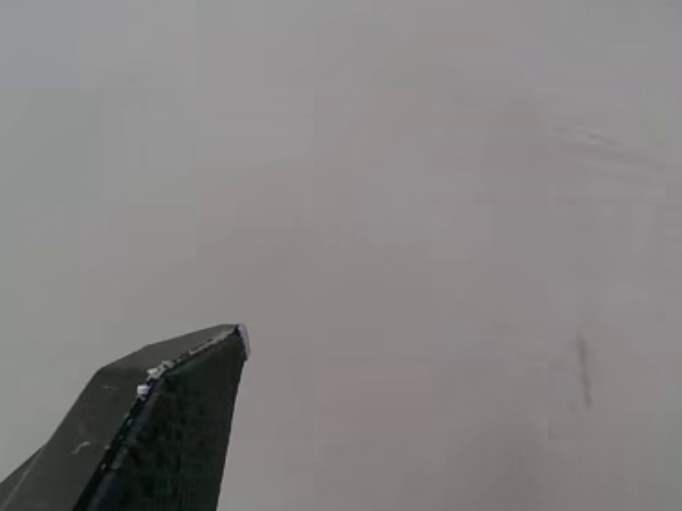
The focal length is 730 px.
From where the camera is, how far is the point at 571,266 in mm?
167

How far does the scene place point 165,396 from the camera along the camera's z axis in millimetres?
75

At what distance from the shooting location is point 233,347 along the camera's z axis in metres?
0.098

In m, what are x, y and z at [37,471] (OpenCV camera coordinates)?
(-0.026, 0.019, 0.064)

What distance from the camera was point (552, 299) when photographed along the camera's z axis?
16.4 centimetres

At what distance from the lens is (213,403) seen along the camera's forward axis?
0.291 feet

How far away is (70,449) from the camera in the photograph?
0.066 metres

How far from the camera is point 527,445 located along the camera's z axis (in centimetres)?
14.8

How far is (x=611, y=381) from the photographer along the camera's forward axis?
0.155 meters

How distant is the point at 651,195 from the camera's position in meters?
0.173
